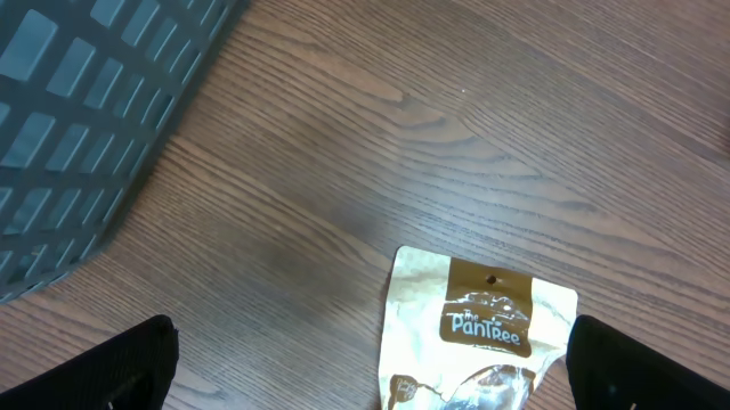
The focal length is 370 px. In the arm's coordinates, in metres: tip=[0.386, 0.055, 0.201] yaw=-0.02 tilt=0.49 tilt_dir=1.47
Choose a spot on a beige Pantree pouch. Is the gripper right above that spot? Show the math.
Beige Pantree pouch: at (480, 319)
Spot straight below the gripper: (353, 255)
Offset right in the picture ≈ 0.097 m
Offset up in the picture ≈ -0.046 m
Picture right, in the arm's axes = (cos(yaw), sin(yaw)) = (cos(-0.02), sin(-0.02)) = (1.000, -0.020)
Picture up, in the arm's axes = (-sin(yaw), cos(yaw)) = (0.020, 1.000)
Move = offset right × picture right + offset up × picture up = 0.097 × (1.000, -0.020) + (-0.046) × (0.020, 1.000) = (0.096, -0.048) m
Target = tip + move = (0.386, 0.055) + (0.096, -0.048) = (0.482, 0.007) m
Length of the move = √(0.096² + (-0.048)²) = 0.107 m
Lined up (within 0.02 m)? 0.107 ≥ 0.02, so no
